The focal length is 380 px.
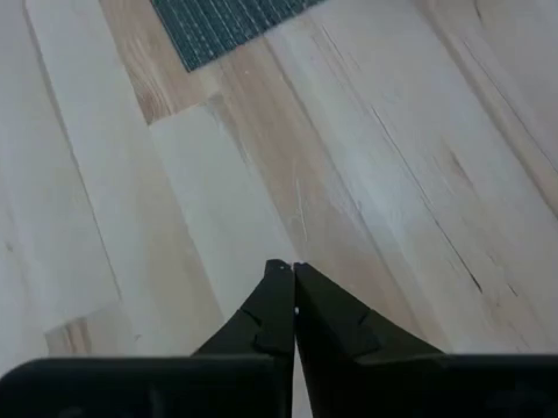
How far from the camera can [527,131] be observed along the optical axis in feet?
0.59

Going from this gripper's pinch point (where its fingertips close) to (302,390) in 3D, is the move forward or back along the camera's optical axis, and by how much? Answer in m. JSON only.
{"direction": "forward", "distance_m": 0.048}

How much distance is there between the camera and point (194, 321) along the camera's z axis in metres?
0.17

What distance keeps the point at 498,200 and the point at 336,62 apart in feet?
0.33

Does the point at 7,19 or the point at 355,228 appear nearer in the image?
the point at 355,228

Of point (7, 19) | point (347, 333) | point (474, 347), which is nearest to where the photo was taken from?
point (347, 333)

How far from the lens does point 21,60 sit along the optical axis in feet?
0.69

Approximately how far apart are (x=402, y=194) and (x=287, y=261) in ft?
0.20

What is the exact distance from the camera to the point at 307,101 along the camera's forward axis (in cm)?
19.2

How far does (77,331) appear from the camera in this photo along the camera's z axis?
0.17m

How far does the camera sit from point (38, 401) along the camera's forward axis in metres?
0.03

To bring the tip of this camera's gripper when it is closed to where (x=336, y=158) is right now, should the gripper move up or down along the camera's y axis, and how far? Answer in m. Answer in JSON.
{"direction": "up", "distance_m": 0.044}

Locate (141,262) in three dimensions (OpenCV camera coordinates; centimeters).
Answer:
(-6.7, 2.6, 18.0)

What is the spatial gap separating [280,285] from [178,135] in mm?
130

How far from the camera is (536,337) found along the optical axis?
0.534ft

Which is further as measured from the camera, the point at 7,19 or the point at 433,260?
the point at 7,19

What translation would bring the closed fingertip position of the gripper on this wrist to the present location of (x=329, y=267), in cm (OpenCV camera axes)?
(2.0, 0.7, 6.5)

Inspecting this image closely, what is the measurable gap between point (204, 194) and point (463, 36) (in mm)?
152

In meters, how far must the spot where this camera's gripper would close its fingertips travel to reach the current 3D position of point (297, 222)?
0.07

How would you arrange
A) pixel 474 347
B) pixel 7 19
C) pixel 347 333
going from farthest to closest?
pixel 7 19 > pixel 474 347 > pixel 347 333

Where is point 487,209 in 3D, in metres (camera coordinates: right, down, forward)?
(0.094, 0.000, 0.175)

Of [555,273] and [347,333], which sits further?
[555,273]

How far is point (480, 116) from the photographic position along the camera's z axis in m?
0.18

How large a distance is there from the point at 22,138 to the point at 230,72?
12.1 cm

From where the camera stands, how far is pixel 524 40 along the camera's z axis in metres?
0.19

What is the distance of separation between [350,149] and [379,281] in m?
0.06

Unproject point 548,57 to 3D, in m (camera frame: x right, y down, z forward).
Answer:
(0.128, -0.073, 0.188)
